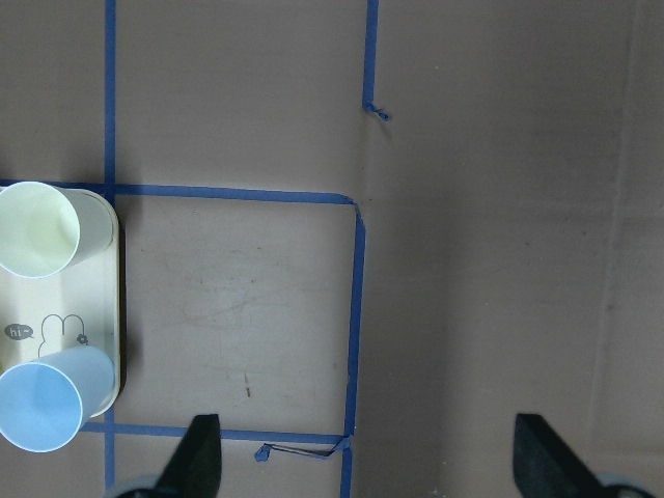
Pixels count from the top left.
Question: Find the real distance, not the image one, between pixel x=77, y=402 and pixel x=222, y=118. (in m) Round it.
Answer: 0.31 metres

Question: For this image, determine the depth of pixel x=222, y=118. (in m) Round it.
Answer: 0.45 metres

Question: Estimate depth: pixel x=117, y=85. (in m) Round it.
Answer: 0.45 metres

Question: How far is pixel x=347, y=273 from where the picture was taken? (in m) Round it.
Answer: 0.46 metres

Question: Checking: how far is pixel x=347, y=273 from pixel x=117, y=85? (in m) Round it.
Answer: 0.28 metres

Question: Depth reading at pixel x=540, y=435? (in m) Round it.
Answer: 0.13 metres

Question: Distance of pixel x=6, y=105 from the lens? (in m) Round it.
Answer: 0.45 metres

